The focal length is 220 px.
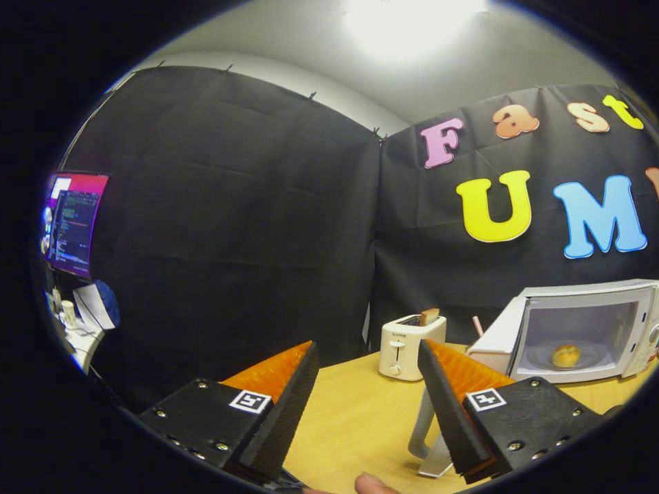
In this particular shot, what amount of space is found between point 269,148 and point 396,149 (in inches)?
28.29

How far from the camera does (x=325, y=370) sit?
1.828 ft

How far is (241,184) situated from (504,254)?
39.57 inches

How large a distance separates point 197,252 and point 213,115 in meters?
0.680

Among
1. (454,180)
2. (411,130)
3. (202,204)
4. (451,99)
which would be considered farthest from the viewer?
(451,99)

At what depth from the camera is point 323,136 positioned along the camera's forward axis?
101.5cm

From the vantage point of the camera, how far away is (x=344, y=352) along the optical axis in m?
0.919

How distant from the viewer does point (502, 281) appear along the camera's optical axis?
23.16 inches

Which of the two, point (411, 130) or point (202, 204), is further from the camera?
point (411, 130)

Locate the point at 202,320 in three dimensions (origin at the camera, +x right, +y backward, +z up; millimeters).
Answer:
(-472, -676, -286)

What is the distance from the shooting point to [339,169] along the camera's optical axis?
1043 mm

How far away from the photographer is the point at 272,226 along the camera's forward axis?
85.5 centimetres

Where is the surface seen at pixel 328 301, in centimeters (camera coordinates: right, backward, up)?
(-0.9, -92.4, -26.3)

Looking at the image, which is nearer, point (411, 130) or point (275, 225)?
point (275, 225)

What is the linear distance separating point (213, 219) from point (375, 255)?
746mm

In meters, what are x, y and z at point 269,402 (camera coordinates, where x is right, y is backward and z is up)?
(-0.029, -0.068, -0.070)

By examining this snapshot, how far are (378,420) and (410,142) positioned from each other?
1.369 metres

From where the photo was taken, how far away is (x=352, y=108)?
157.6 centimetres

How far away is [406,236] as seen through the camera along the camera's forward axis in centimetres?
96.2

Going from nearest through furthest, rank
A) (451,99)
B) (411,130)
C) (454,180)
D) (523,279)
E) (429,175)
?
(523,279) < (454,180) < (429,175) < (411,130) < (451,99)

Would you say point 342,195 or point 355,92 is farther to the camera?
point 355,92

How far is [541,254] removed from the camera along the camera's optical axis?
18.90 inches

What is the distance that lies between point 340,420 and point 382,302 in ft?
2.435
